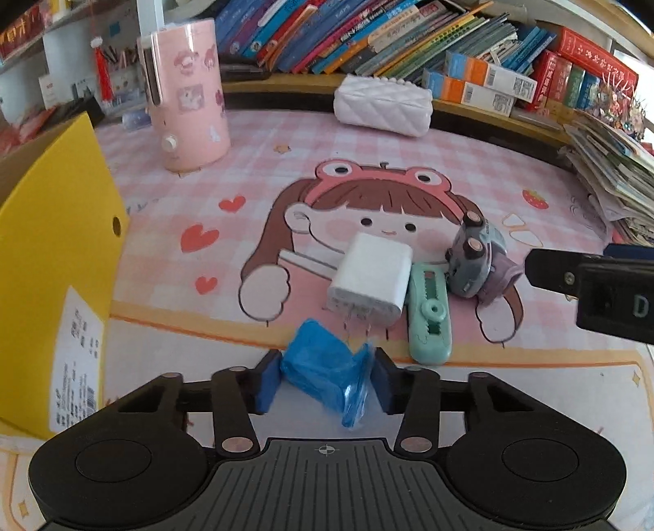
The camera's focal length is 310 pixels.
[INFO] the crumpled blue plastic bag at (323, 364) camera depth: 0.137 metres
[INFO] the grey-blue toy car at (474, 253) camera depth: 0.170 metres
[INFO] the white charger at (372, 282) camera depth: 0.172 metres
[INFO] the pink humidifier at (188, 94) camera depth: 0.229 metres
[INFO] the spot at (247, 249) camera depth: 0.220 metres
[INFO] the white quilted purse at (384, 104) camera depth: 0.317 metres
